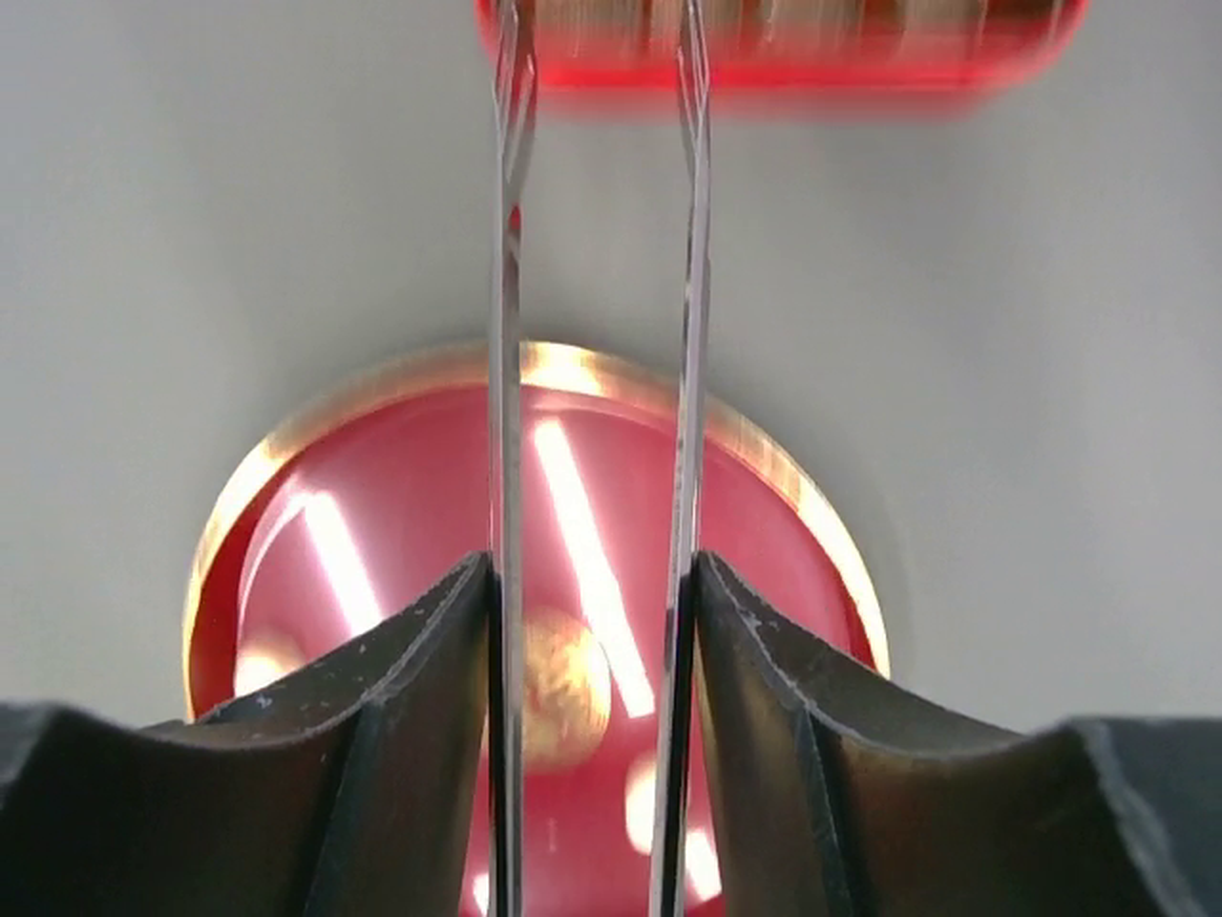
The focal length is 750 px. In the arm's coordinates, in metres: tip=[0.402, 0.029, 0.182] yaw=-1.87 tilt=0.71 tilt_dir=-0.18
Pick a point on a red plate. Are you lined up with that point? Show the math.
Red plate: pixel (358, 501)
Where the gripper would land, going straight down: (639, 447)
Gap right in the image ≈ -0.122 m
Gap up in the image ≈ -0.025 m
Image right, in the arm's axes = (cos(yaw), sin(yaw)) = (cos(-1.87), sin(-1.87)) = (-0.295, -0.956)
Image up, in the arm's axes = (-sin(yaw), cos(yaw)) = (0.956, -0.295)
Move = gap right × image right + gap up × image up = -0.122 × (-0.295, -0.956) + (-0.025) × (0.956, -0.295) = (0.012, 0.124) m
Target = tip + move = (0.402, 0.029) + (0.012, 0.124) = (0.414, 0.153) m
Distance to move = √(0.012² + 0.124²) = 0.125 m
Lined up (within 0.02 m)? 0.125 ≥ 0.02, so no
